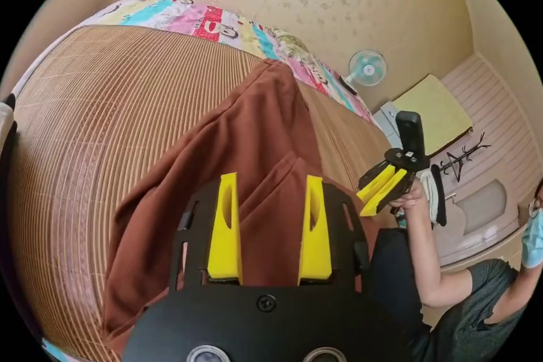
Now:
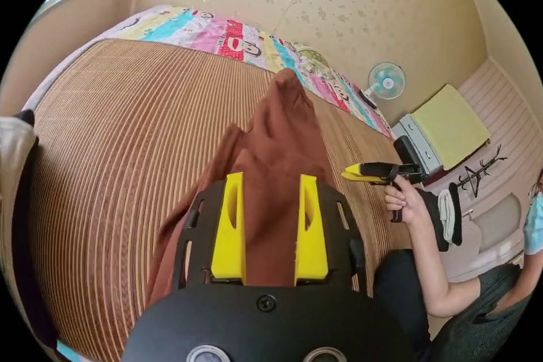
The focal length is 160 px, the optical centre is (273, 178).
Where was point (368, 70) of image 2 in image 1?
[349, 57]
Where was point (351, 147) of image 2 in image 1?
[328, 127]
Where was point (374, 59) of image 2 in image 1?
[355, 46]
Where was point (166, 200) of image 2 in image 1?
[126, 175]
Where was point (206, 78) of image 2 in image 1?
[177, 57]
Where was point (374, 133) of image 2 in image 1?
[353, 116]
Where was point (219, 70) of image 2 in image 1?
[191, 50]
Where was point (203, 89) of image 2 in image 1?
[173, 67]
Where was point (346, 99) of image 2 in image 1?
[325, 83]
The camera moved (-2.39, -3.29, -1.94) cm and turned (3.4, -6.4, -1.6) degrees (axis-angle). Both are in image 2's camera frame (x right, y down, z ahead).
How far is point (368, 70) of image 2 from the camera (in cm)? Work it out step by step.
Match in image 1: (349, 57)
Lens distortion: too large to triangulate
Estimated depth ≈ 126.9 cm
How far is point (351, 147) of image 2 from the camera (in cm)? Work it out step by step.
Match in image 1: (328, 127)
Lens distortion: too large to triangulate
Estimated depth ≈ 58.7 cm
